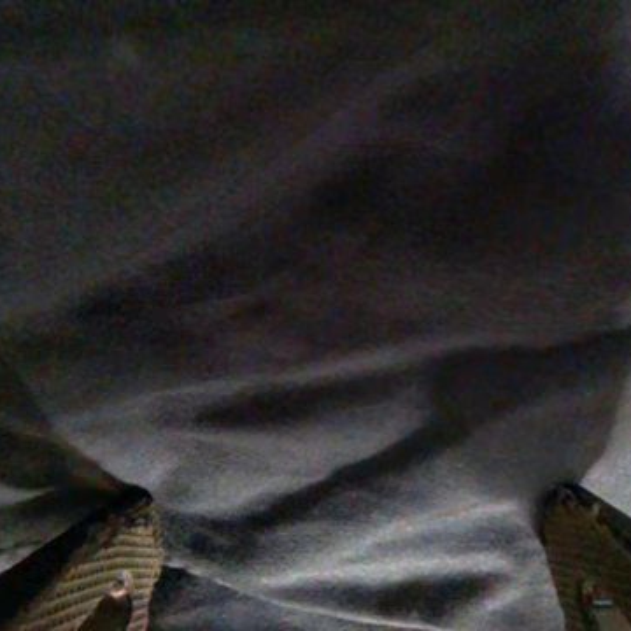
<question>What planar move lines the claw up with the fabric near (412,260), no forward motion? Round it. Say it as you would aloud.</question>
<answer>Right: one centimetre and up: four centimetres.</answer>
